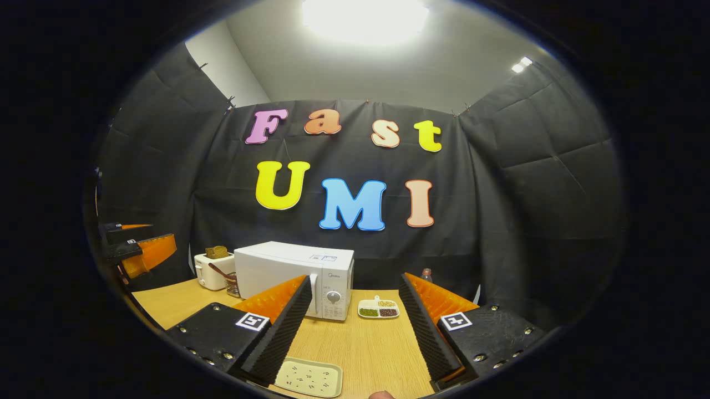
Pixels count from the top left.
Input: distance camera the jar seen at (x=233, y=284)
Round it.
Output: ~0.49 m
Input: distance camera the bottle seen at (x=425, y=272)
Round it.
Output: ~0.55 m
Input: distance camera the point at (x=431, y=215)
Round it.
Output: ~0.92 m
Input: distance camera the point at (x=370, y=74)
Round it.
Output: ~1.73 m
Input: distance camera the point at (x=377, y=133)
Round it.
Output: ~1.02 m
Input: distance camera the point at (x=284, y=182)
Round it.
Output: ~0.95 m
